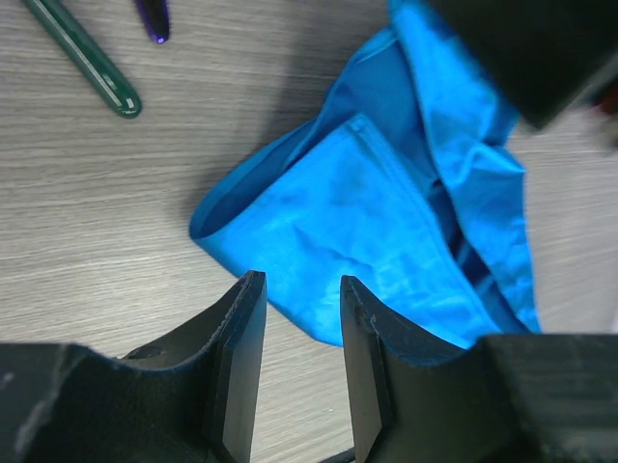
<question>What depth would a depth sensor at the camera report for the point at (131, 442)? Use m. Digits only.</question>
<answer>0.044</answer>
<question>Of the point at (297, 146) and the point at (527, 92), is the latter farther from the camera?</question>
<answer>Nope</answer>
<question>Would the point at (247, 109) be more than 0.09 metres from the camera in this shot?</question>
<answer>Yep</answer>
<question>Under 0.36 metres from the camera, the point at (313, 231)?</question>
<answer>Yep</answer>
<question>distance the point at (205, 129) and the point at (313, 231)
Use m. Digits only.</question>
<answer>0.085</answer>
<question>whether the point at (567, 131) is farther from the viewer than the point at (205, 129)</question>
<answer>Yep</answer>
